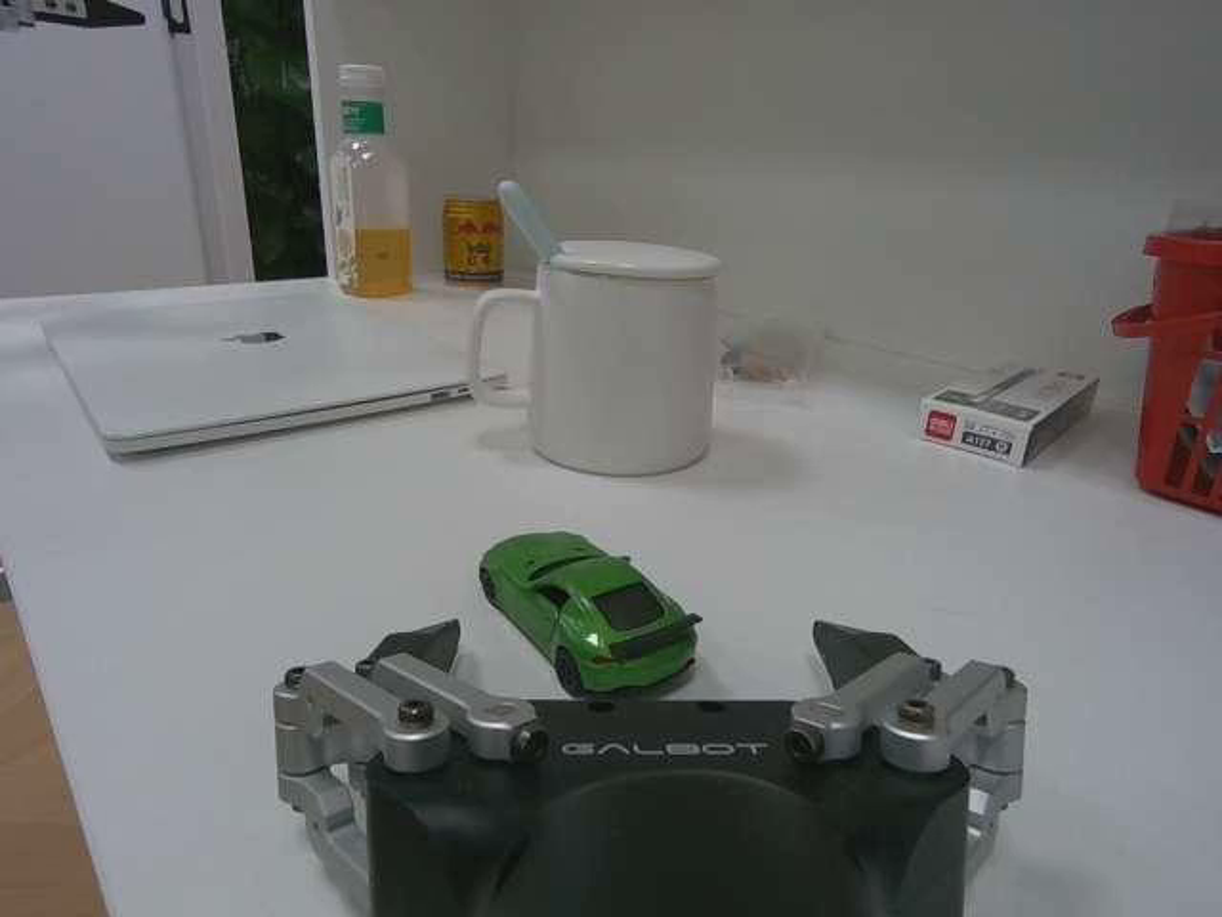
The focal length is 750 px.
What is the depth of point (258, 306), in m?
0.603
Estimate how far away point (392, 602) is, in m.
0.242
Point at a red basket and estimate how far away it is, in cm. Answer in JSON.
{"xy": [1180, 323], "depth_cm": 31.6}
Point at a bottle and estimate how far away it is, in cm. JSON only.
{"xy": [367, 170], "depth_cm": 68.5}
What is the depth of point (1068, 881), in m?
0.157
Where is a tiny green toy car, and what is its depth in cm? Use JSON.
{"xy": [608, 629], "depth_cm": 19.5}
